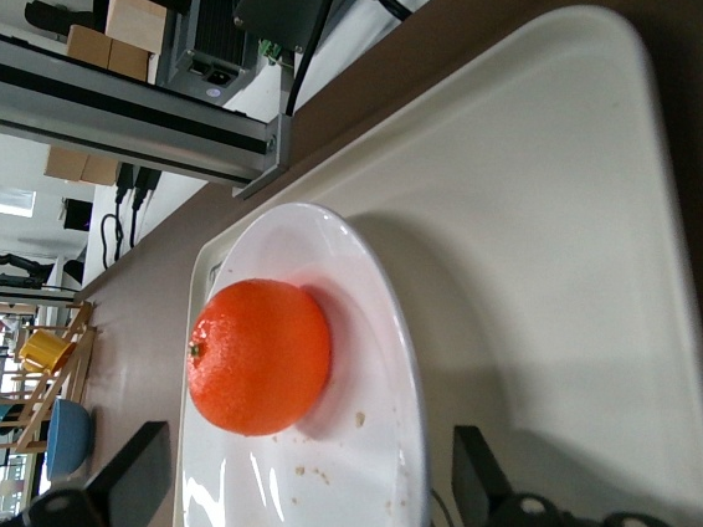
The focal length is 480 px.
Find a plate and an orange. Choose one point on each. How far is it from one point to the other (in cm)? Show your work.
Plate: pixel (335, 485), depth ≈ 21.4 cm
Orange: pixel (261, 342), depth ≈ 21.1 cm
Difference in the image plane ≈ 7.2 cm
Depth difference = 21.4 - 21.1 = 0.3 cm
Straight-line distance = √(difference in the image plane² + depth difference²) = √(7.2² + 0.3²) = 7.2 cm
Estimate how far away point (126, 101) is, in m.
0.288
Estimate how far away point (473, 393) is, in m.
0.169
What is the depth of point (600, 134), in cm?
14.6
